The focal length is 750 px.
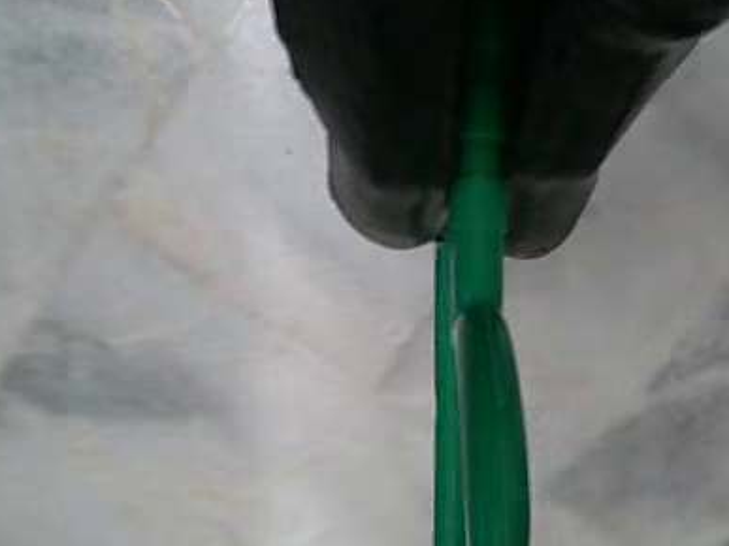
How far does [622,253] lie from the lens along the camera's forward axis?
2.053 feet

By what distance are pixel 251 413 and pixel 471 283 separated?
24.16 inches

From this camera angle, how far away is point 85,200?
2.121ft

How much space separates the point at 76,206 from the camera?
0.648 meters

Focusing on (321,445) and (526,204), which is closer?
(526,204)

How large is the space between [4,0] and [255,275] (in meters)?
0.291

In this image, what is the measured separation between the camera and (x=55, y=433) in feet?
2.226

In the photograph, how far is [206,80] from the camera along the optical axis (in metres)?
0.624

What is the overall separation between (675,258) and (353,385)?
29.8cm

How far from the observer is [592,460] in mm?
650

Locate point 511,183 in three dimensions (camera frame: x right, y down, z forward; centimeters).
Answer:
(1.5, -0.9, 7.5)

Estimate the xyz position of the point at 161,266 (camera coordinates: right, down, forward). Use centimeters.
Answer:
(-17.0, -0.5, 65.1)

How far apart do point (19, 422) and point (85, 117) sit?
0.893 ft

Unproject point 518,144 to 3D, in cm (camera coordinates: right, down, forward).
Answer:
(1.5, -1.2, 7.1)

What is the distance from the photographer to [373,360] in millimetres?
650

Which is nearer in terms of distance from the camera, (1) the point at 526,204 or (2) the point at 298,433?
(1) the point at 526,204

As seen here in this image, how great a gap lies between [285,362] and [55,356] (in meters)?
0.198

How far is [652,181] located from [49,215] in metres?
0.504

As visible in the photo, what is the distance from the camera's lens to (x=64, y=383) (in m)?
0.671

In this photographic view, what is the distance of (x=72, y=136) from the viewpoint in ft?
2.096
